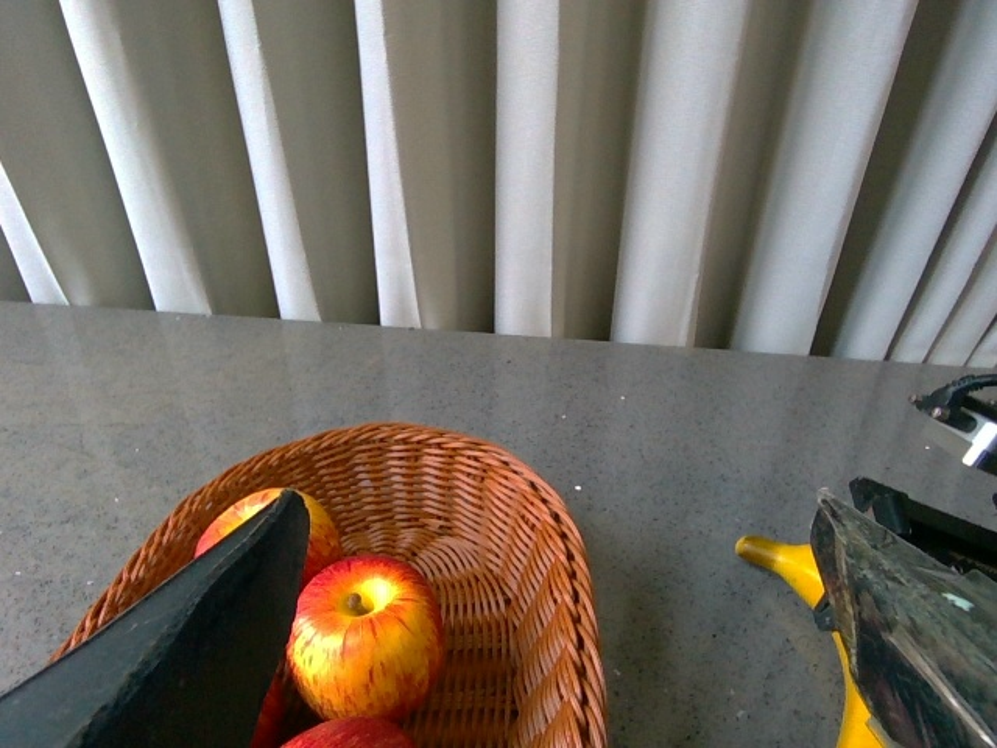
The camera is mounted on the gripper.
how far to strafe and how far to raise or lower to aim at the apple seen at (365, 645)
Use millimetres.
64 mm to the left / 155 mm down
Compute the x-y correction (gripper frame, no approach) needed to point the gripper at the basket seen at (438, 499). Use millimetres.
47 mm to the left / 201 mm down
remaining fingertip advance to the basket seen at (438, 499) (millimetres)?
237 mm
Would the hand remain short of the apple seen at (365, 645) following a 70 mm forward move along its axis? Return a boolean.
true
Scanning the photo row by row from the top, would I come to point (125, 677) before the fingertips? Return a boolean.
false
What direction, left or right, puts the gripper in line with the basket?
left
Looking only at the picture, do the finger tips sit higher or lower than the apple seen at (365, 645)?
higher
